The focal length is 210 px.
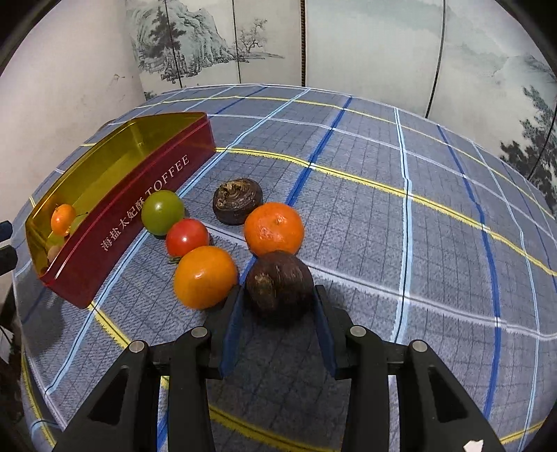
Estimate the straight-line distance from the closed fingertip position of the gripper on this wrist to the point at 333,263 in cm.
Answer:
4.3

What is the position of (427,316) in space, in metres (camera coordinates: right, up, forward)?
(0.102, -0.054, 0.110)

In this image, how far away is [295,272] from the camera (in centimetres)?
10.3

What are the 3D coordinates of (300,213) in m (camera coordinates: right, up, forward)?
(0.019, 0.018, 0.168)

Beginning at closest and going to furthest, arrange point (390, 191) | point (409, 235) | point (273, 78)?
point (409, 235) < point (390, 191) < point (273, 78)

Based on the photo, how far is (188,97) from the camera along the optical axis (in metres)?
0.439

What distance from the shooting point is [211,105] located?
367mm

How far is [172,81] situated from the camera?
107.7 cm

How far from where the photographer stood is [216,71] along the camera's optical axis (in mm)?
943

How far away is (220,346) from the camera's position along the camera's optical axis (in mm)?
70

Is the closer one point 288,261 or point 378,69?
point 288,261

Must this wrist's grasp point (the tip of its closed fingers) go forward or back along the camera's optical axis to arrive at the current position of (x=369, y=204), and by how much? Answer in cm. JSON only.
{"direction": "forward", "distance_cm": 4.4}

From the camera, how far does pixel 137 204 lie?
0.502ft

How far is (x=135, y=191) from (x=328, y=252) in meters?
0.160

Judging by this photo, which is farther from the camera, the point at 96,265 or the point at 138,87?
the point at 138,87

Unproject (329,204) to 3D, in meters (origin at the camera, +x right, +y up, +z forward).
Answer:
(0.044, 0.026, 0.174)

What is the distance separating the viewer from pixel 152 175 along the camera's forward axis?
159mm

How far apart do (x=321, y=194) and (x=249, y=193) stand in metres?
0.065

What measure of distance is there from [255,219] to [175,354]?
0.089 m

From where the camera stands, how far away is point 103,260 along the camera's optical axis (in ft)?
0.431

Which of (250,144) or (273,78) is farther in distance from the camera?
(273,78)

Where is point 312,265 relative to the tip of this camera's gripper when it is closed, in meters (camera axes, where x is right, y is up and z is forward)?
(0.023, 0.017, 0.011)

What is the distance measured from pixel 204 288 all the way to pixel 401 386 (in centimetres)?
10.1

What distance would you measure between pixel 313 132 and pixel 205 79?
4.016ft

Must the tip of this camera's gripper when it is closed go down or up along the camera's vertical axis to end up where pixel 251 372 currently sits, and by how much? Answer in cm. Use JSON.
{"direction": "down", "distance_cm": 3.8}

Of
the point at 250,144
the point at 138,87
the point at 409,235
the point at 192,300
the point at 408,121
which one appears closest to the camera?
the point at 192,300

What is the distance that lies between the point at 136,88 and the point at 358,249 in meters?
2.014
